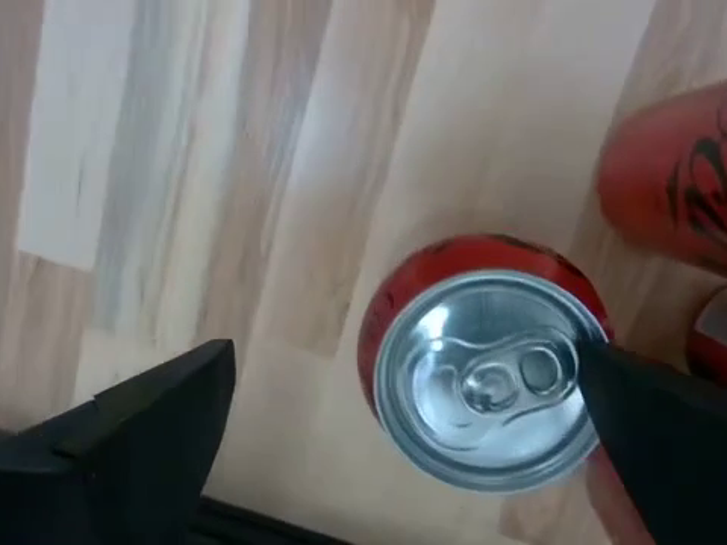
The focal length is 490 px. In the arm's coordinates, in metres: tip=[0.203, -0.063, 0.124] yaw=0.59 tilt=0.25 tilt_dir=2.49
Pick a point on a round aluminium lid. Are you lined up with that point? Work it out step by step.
Round aluminium lid: at (488, 377)
Going straight down, the gripper lands at: (406, 348)
Gap right in the picture: about 0.021 m
Gap up in the picture: about -0.007 m
Picture right, in the arm's axes = (cos(yaw), sin(yaw)) = (cos(0.59), sin(0.59)) = (0.831, 0.556)
Picture up, in the arm's axes = (-sin(yaw), cos(yaw)) = (-0.556, 0.831)
Move = gap right * picture right + gap up * picture up = 0.021 * (0.831, 0.556) + (-0.007) * (-0.556, 0.831) = (0.021, 0.006) m
Target = tip + move = (0.203, -0.063) + (0.021, 0.006) = (0.224, -0.057) m
Distance to move = sqrt(0.021^2 + 0.006^2) = 0.022 m
Lined up (within 0.02 m)? 0.022 >= 0.02, so no
